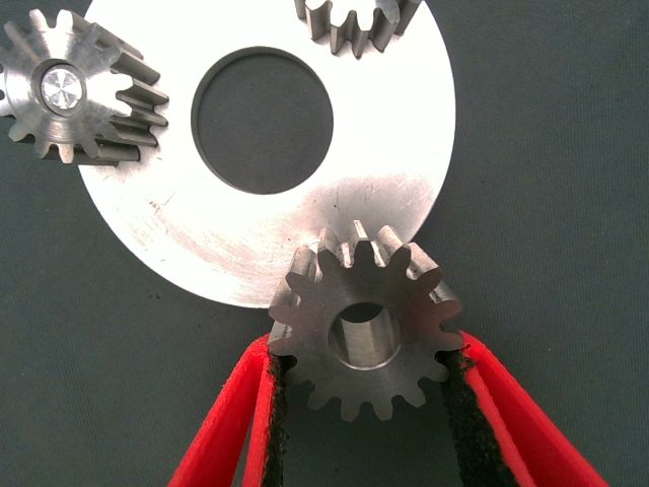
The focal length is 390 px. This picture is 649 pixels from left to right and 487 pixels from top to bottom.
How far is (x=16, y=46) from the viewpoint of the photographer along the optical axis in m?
0.106

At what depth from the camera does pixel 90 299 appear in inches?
6.05

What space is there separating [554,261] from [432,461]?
0.099 metres

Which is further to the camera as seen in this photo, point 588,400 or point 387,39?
point 588,400

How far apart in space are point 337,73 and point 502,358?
5.11 inches

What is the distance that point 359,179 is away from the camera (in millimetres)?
141

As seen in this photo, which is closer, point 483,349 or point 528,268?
point 483,349

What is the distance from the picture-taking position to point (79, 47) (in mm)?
106

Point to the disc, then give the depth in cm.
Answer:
[275, 217], 14.3 cm

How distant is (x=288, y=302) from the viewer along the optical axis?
83 mm

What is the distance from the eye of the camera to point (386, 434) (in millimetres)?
166

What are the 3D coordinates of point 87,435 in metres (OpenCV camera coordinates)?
(-0.101, 0.078, 0.164)

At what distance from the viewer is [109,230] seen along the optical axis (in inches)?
5.85

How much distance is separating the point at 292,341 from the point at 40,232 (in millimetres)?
125

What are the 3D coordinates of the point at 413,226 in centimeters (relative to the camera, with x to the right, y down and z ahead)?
(3.2, -0.9, 14.4)

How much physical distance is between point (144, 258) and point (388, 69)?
11.0 cm

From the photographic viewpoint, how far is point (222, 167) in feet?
0.477

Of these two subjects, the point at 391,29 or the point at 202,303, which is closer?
the point at 391,29
